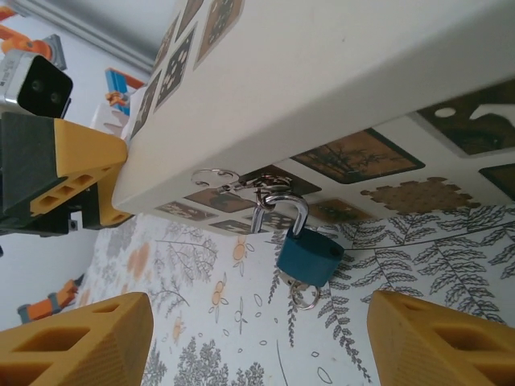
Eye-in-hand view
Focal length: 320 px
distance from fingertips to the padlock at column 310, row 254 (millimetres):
41
